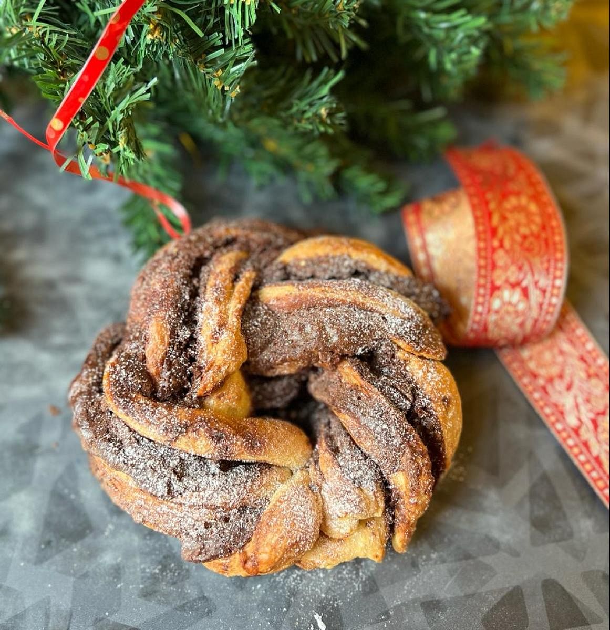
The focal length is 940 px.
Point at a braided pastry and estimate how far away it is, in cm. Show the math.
Position in the image: (271, 397)
Edge pixels: (73, 390), (461, 409)
Size in the image = sqrt((461 - 73)**2 + (409 - 390)**2) = 388 px
True size ~ 16.5 cm
Depth = focal length * true size / size in the image = 940 * 16.5 / 388 = 40.0 cm
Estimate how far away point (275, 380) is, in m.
0.431
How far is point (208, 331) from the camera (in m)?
0.399
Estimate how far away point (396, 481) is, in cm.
39.2
